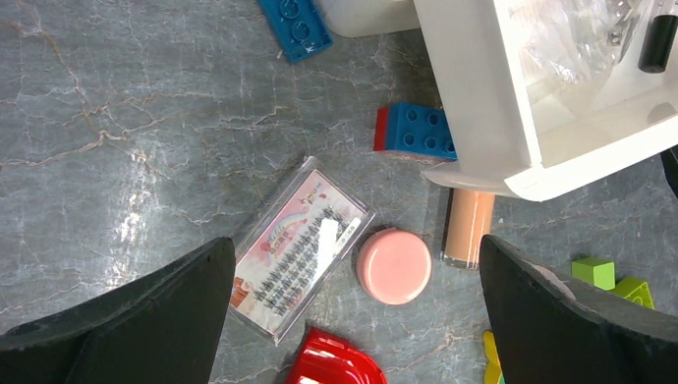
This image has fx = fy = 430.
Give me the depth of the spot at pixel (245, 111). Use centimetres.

28.5 cm

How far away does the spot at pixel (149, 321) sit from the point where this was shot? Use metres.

0.089 m

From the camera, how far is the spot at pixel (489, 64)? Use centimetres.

17.1 cm

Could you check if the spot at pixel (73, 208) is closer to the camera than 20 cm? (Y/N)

N

